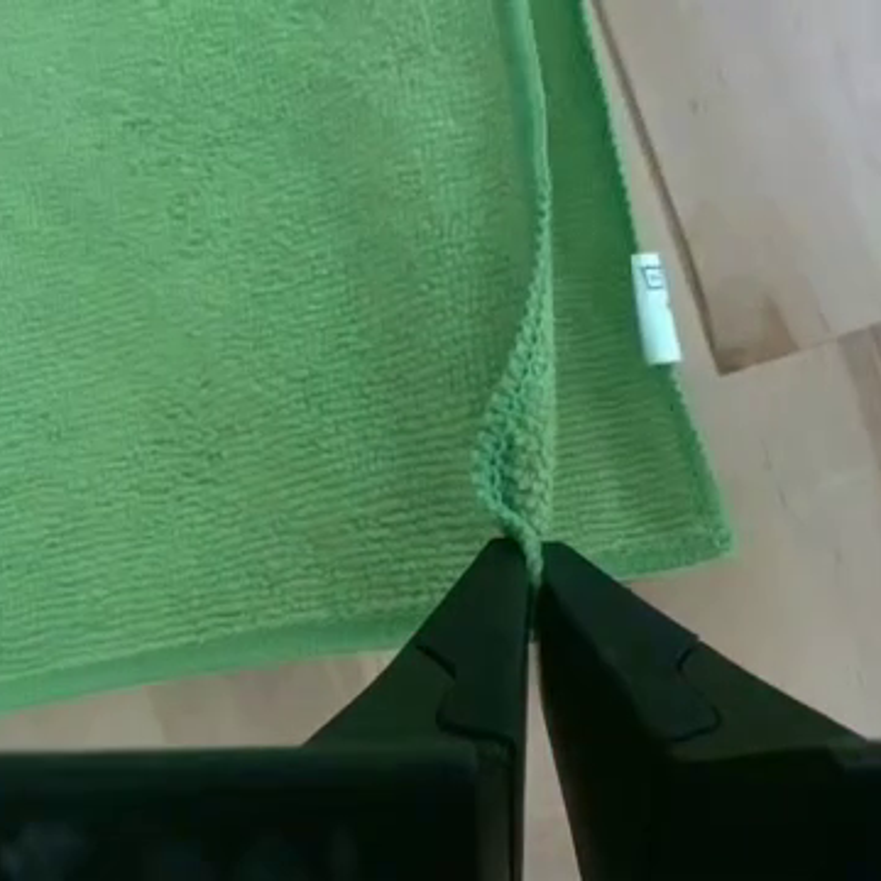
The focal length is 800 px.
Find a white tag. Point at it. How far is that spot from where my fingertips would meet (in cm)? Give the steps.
Where the fingertips would meet: pixel (548, 569), depth ~ 10.9 cm
White tag: pixel (652, 312), depth ~ 16.1 cm
Ahead = object depth - fingertip depth = 16.1 - 10.9 = 5.2 cm
Right of the fingertips ~ 2.6 cm
Down from the fingertips ~ -4.3 cm
Total distance = sqrt(ahead**2 + right**2 + down**2) = sqrt(5.2**2 + 2.6**2 + (-4.3)**2) = 7.2 cm
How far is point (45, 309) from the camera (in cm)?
16.5
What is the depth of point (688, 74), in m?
0.16
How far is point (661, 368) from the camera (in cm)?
16.0
